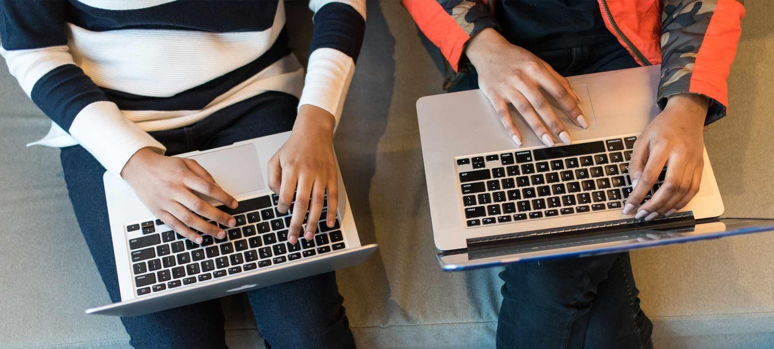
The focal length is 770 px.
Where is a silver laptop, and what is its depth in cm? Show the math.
Location: (227, 258)
Edge pixels: (116, 258), (350, 214)
Size in the image = √((350 − 116)² + (258 − 214)²) = 238 px
Real size ≈ 31.4 cm
Distance from the camera = focal length × real size ÷ size in the image = 770 × 31.4 ÷ 238 = 101.6 cm
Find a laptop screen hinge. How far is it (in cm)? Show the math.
Location: (580, 231)
Edge pixels: (467, 244), (693, 219)
Size in the image = √((693 − 467)² + (244 − 219)²) = 227 px
Real size ≈ 29.3 cm
Distance from the camera = focal length × real size ÷ size in the image = 770 × 29.3 ÷ 227 = 99.4 cm
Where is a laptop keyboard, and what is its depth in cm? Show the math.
Location: (226, 253)
Edge pixels: (132, 262), (339, 226)
Size in the image = √((339 − 132)² + (262 − 226)²) = 210 px
Real size ≈ 27.7 cm
Distance from the camera = focal length × real size ÷ size in the image = 770 × 27.7 ÷ 210 = 101.6 cm
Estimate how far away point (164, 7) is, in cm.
107.2
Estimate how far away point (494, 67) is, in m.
1.086
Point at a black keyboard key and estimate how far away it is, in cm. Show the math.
Location: (569, 150)
Edge pixels: (535, 155), (604, 145)
Size in the image = √((604 − 535)² + (155 − 145)²) = 70 px
Real size ≈ 9.2 cm
Distance from the camera = focal length × real size ÷ size in the image = 770 × 9.2 ÷ 70 = 101.2 cm
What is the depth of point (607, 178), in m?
1.004
